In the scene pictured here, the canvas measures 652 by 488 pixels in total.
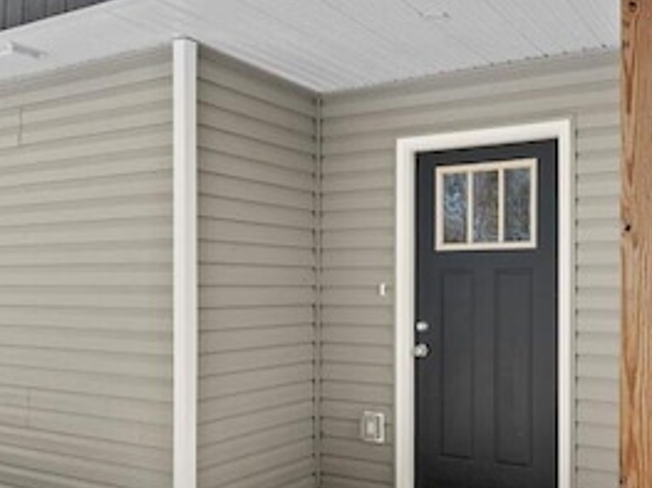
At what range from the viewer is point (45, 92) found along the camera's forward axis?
457 cm

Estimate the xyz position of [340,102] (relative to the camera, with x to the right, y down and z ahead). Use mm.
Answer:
(118, -851, 4610)

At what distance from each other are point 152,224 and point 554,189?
2.11 metres

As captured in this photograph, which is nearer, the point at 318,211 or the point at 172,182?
the point at 172,182

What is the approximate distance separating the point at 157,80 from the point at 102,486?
2.19 metres

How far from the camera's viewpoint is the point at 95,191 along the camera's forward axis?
426cm

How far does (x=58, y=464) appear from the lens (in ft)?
14.1

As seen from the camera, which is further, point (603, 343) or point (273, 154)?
point (273, 154)

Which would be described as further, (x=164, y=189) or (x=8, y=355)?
(x=8, y=355)

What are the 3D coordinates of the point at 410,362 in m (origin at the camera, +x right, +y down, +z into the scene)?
(0.51, 0.71, 4.25)

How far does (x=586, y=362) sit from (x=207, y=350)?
1957 mm

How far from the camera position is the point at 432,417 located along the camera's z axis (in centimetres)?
417

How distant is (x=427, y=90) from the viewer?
4.24 metres

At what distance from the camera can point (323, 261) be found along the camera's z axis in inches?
181

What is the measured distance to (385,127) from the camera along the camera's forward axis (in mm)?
4415

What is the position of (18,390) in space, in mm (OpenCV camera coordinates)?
(-1801, 893, 4539)

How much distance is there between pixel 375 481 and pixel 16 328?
2.33m

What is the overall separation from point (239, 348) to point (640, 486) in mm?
2487

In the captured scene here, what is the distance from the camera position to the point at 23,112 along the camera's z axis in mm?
4682

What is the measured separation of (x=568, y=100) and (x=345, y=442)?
93.2 inches

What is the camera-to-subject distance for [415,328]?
4261mm
